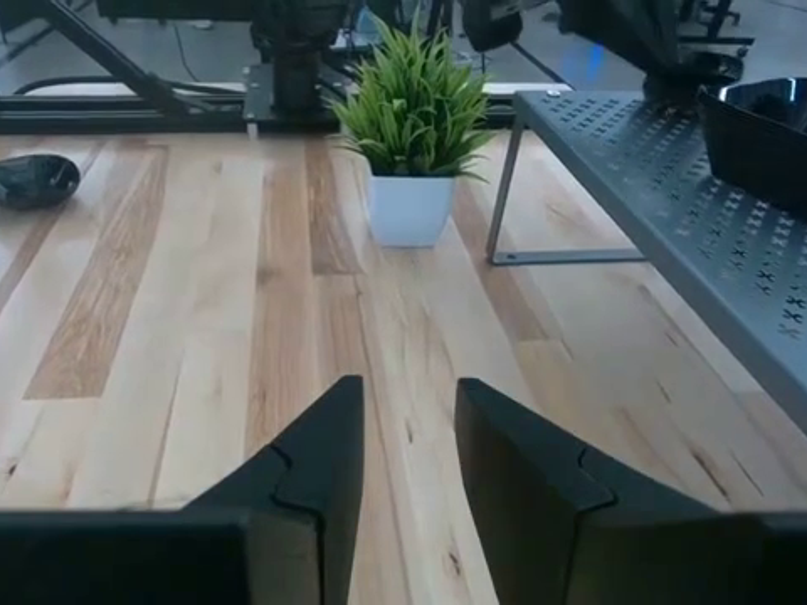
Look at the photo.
Could you tell me the width of the white pot at (409, 199)?
Options: 1.6 inches | 2.6 inches
2.6 inches
